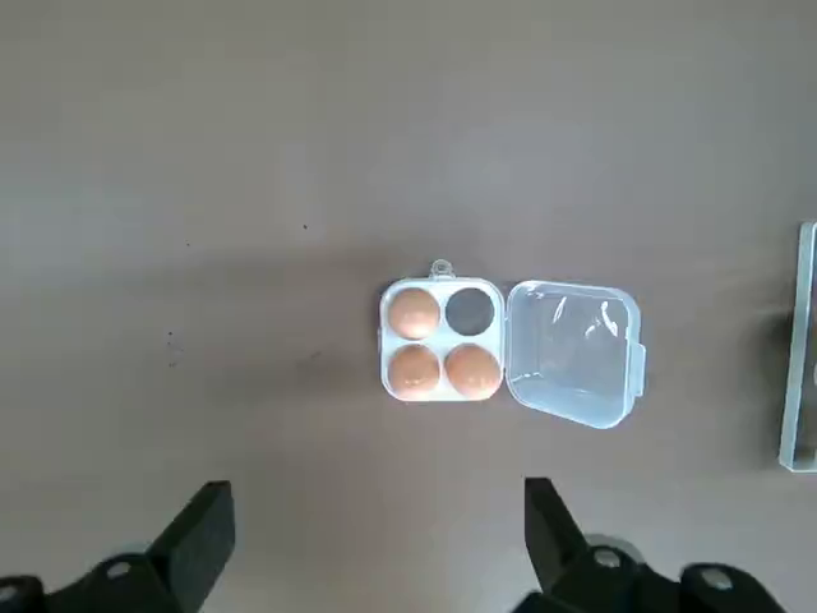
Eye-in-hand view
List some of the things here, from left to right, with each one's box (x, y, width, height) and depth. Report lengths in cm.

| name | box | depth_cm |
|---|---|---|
| clear plastic egg carton | [379, 261, 125, 140] | 40.3 |
| clear plastic tray | [380, 261, 266, 167] | 38.7 |
| brown egg | [388, 289, 52, 51] | 38.6 |
| brown egg | [388, 345, 52, 55] | 39.7 |
| brown egg | [446, 345, 56, 55] | 39.8 |

